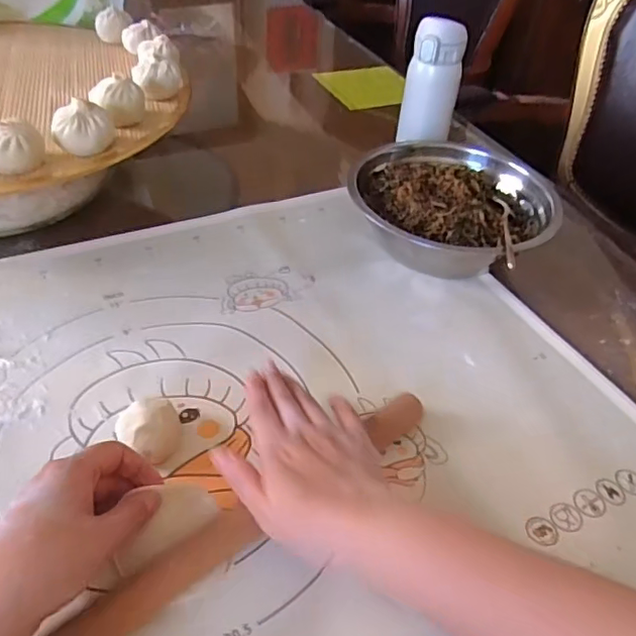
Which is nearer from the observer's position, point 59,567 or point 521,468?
point 59,567

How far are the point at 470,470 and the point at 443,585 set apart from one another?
125 millimetres

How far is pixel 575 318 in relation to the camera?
0.528m

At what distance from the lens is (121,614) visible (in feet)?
1.016

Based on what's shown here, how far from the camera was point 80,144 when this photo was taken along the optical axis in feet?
1.449

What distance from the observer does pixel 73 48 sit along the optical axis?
610 millimetres

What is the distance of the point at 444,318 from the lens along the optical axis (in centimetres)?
51.3

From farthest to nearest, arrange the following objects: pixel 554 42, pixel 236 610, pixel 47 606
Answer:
pixel 554 42 > pixel 236 610 > pixel 47 606

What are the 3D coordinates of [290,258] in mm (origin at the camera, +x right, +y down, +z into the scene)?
(-28, -59, 567)

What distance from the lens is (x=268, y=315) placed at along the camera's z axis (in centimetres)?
50.4

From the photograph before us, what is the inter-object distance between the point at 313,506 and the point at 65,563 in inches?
5.09

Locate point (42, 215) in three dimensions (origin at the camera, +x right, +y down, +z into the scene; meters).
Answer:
(-0.259, -0.097, 0.532)

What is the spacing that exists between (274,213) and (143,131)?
0.174m

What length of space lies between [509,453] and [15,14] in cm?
71.5

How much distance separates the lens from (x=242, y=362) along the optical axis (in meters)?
0.464

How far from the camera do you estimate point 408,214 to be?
54.2cm

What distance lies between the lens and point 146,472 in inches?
13.67

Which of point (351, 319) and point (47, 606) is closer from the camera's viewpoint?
point (47, 606)

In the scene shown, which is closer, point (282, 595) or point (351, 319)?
point (282, 595)

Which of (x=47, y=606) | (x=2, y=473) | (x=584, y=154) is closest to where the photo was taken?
(x=47, y=606)

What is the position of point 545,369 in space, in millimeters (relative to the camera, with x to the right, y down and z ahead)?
(193, 44, 478)

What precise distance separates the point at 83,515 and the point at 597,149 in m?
1.172

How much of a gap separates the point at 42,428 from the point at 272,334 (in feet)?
0.620
